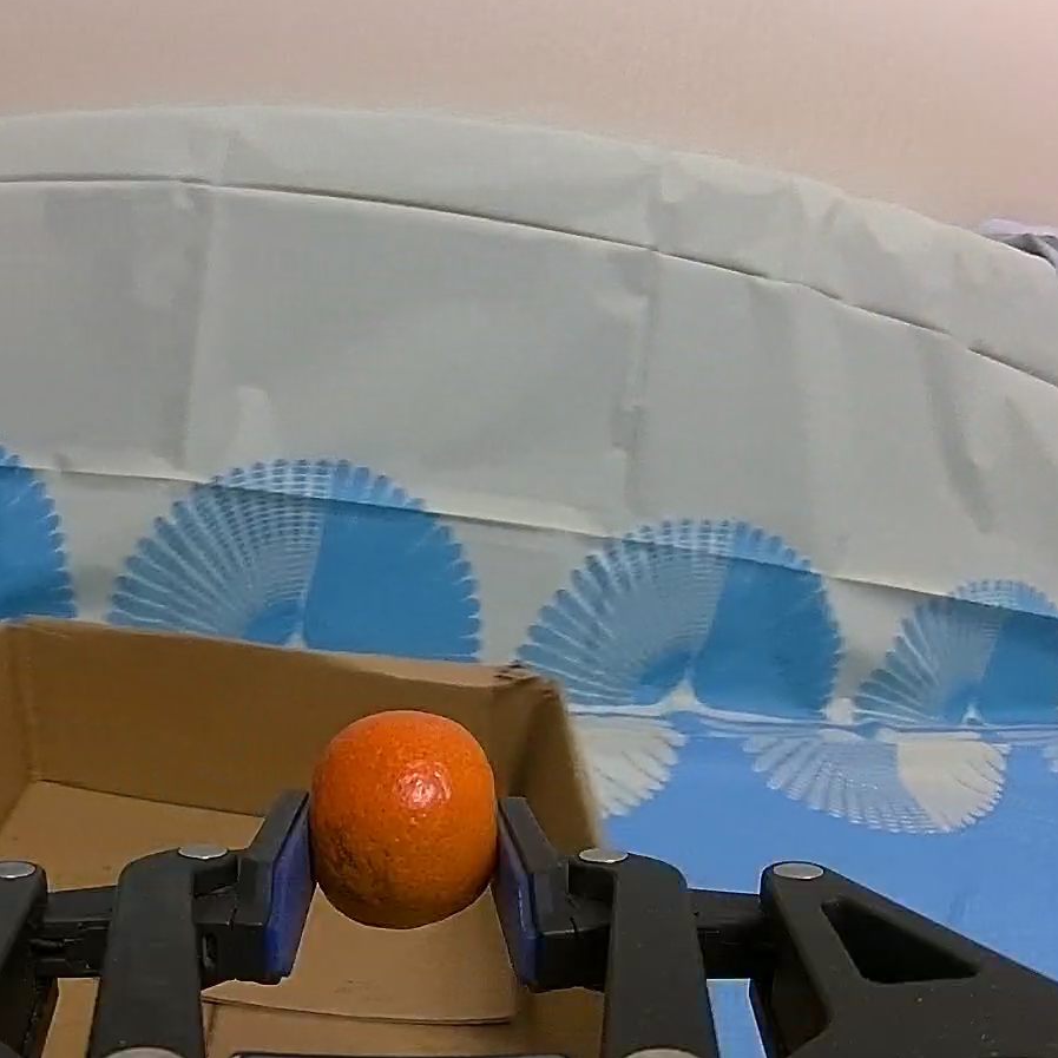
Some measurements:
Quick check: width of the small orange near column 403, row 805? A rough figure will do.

I'd put it at 28 mm.

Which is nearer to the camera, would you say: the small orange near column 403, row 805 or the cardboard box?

The small orange is closer to the camera.

